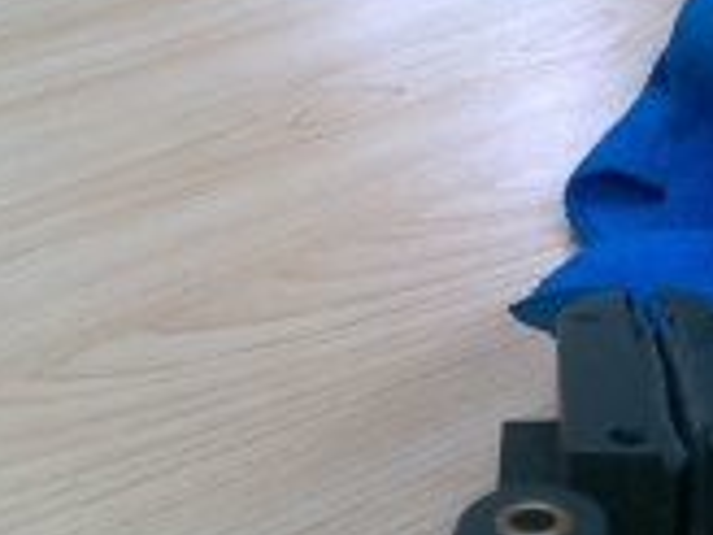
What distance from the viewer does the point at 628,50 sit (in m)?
0.267

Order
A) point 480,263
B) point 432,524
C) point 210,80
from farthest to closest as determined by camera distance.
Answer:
point 210,80 > point 480,263 > point 432,524

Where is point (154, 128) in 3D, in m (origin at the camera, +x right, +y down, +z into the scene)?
(-0.051, -0.036, 0.264)

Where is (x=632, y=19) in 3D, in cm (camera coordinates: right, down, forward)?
(8.3, -7.5, 27.8)

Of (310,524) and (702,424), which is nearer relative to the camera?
(702,424)

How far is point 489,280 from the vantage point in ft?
0.682

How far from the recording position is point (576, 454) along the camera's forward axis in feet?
0.252

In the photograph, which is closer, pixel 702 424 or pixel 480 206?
pixel 702 424

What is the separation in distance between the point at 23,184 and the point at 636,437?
0.206 m

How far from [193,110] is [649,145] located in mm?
127

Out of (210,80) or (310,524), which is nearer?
(310,524)

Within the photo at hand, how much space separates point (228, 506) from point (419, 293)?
0.061 m

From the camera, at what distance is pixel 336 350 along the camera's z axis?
0.200 m

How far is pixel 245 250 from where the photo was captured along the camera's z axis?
0.225 metres

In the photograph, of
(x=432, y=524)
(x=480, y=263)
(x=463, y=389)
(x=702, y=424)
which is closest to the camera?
(x=702, y=424)

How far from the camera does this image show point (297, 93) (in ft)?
0.880

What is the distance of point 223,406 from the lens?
194 mm

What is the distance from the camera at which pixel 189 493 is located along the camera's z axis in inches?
7.08

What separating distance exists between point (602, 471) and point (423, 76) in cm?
20.5

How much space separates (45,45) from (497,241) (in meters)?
0.157

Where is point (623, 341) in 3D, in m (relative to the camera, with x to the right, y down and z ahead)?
(0.028, 0.008, 0.096)

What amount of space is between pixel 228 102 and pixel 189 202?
41 millimetres

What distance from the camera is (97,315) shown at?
0.216m
